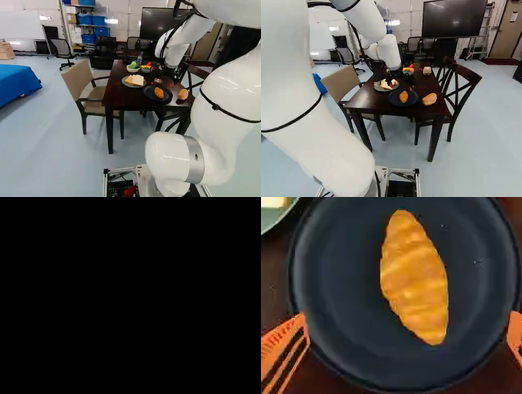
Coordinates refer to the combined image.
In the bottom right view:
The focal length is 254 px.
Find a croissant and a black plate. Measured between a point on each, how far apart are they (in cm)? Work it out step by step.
Croissant: pixel (414, 276), depth: about 24.6 cm
Black plate: pixel (344, 344), depth: about 28.0 cm
Offset across the image: about 10.7 cm
Depth offset = 28.0 - 24.6 = 3.4 cm
Total distance = sqrt(offset across the image^2 + depth offset^2) = sqrt(10.7^2 + 3.4^2) = 11.2 cm
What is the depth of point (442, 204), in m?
0.293
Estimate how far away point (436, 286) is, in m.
0.250
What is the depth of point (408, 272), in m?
0.248
